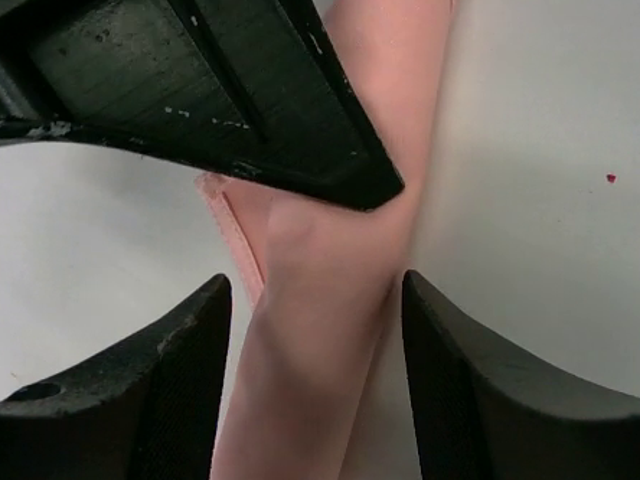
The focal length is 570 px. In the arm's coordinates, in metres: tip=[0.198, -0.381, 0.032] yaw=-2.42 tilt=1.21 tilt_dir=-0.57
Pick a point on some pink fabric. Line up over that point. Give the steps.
Pink fabric: pixel (320, 265)
Where the gripper would land: (311, 285)
Offset right in the picture ≈ 0.005 m
Offset up in the picture ≈ 0.004 m
Picture right, in the arm's axes = (cos(yaw), sin(yaw)) = (cos(-2.42), sin(-2.42)) = (-0.751, -0.661)
Picture up, in the arm's axes = (-sin(yaw), cos(yaw)) = (0.661, -0.751)
Move = offset right × picture right + offset up × picture up = 0.005 × (-0.751, -0.661) + 0.004 × (0.661, -0.751) = (-0.001, -0.006) m
Target = tip + move = (0.198, -0.381) + (-0.001, -0.006) = (0.197, -0.387) m
Length of the move = √((-0.001)² + (-0.006)²) = 0.006 m
Already lined up (within 0.02 m)? 0.006 < 0.02, so yes
